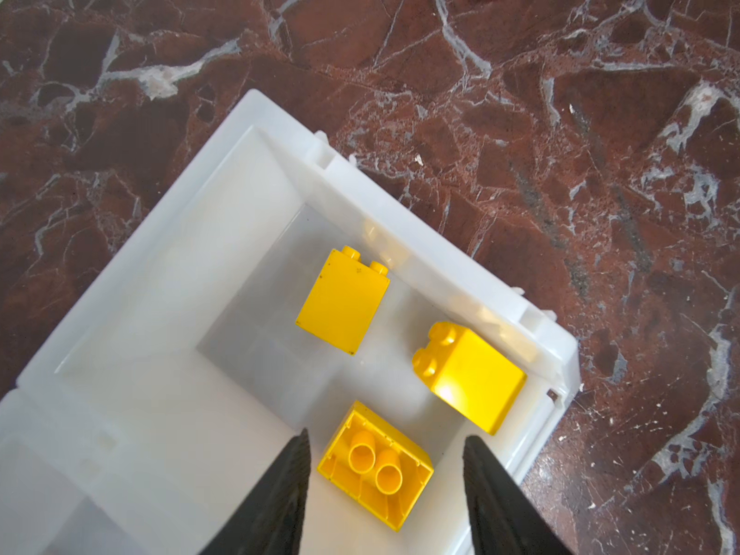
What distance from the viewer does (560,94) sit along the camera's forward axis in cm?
19.1

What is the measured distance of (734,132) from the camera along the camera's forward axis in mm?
186

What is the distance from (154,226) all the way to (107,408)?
5.7cm

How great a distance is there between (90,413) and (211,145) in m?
0.090

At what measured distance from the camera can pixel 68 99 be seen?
0.200 meters

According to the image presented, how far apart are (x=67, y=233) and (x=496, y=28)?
0.945 ft

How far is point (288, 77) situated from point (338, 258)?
123 millimetres

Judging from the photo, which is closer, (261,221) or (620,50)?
(261,221)

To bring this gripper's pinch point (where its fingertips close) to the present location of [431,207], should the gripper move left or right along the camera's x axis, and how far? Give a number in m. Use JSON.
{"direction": "right", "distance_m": 0.034}

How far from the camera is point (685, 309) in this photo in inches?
7.01

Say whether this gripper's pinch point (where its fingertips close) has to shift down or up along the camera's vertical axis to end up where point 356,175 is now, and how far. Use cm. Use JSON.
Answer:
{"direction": "up", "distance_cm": 8.4}

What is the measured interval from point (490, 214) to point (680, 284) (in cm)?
12.3

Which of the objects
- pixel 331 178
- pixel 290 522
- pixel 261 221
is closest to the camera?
pixel 290 522

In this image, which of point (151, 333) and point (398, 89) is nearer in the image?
point (151, 333)

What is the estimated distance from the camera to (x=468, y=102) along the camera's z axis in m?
0.193

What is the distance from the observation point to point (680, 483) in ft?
0.559

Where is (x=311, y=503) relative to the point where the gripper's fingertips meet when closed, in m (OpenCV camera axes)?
(-0.028, 0.037, 0.037)

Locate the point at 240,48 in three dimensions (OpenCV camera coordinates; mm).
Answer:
(-81, -134, 200)

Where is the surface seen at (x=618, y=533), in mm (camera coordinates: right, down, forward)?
(141, 135, 169)

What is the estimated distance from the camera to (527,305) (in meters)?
0.105

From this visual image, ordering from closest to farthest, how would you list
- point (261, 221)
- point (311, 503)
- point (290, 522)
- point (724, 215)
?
point (290, 522), point (311, 503), point (261, 221), point (724, 215)

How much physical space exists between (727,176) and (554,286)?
13.2 cm

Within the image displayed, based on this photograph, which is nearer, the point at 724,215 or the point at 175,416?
the point at 175,416

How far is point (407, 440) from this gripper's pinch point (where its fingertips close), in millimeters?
77

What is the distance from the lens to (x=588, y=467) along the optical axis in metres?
0.173

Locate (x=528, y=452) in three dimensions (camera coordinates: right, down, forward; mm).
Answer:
(73, 74, 138)

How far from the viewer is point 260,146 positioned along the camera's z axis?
0.397 ft
